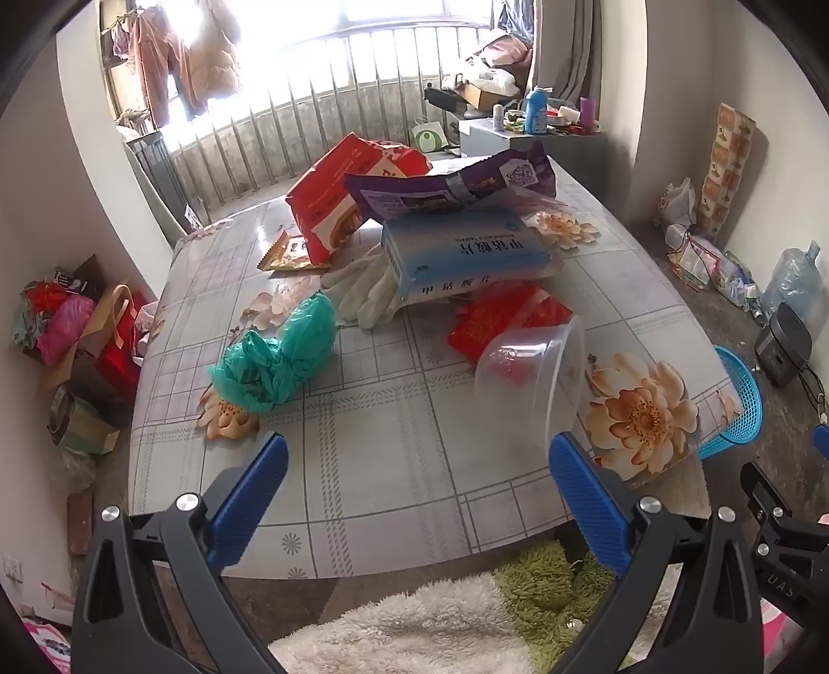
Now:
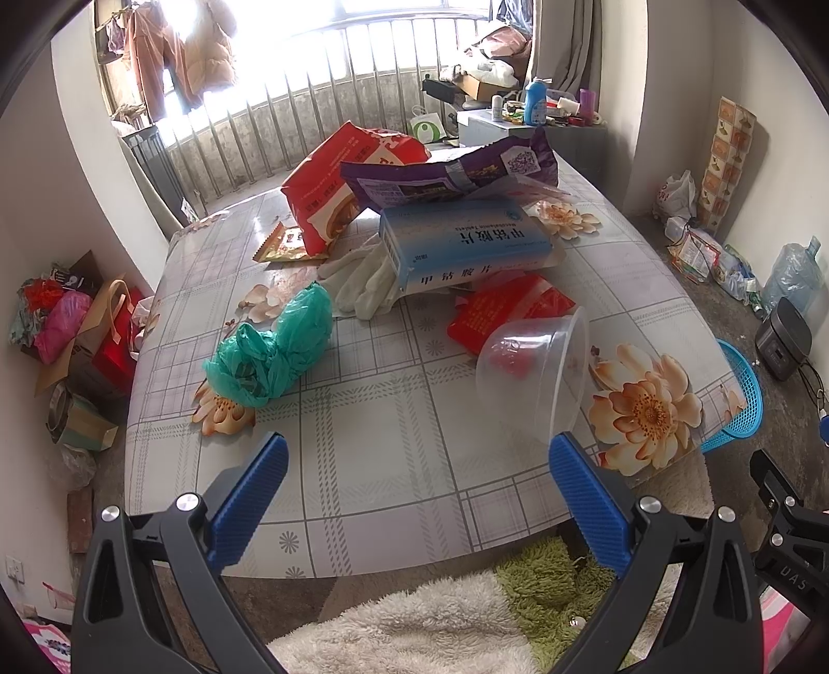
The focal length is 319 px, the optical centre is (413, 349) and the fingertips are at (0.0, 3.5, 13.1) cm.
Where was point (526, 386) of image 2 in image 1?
[523, 393]
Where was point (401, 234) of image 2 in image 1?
[402, 245]
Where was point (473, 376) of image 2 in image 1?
[472, 384]
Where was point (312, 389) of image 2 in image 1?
[316, 395]
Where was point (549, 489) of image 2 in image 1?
[547, 493]
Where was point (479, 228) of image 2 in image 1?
[478, 240]
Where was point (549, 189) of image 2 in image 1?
[547, 200]
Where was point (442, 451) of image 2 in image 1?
[442, 456]
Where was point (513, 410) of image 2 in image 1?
[510, 416]
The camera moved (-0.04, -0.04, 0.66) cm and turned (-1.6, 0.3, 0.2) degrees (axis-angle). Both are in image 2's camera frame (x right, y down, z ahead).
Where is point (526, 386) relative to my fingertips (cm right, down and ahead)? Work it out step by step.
Same point in image 1: (523, 393)
Lens distortion: small
Without the rotation = (523, 393) rotated by (1.6, -0.3, -0.2) degrees = (521, 384)
Parallax in x = 521 − 526 = -5 px, too small to triangulate
Estimated depth ≈ 15.0 cm
Right of the camera ≈ 5.6 cm
Down from the camera ≈ 1.8 cm
From the fingertips = (right, down, depth) − fingertips = (5.6, 1.8, 15.0) − (0.0, 3.5, 13.1) = (5.6, -1.7, 1.9) cm
Would closing now pinch that exact spot? no
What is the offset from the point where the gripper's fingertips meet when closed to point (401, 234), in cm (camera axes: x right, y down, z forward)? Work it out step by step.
Same point in image 1: (402, 245)
Lens distortion: small
Without the rotation = (402, 245) rotated by (1.6, -0.3, -0.2) degrees = (400, 235)
Parallax in x = 400 − 401 = -1 px, too small to triangulate
Estimated depth ≈ 22.5 cm
Right of the camera ≈ -0.9 cm
Down from the camera ≈ -8.5 cm
From the fingertips = (right, down, depth) − fingertips = (-0.9, -8.5, 22.5) − (0.0, 3.5, 13.1) = (-0.9, -12.0, 9.4) cm
Would closing now pinch that exact spot? no
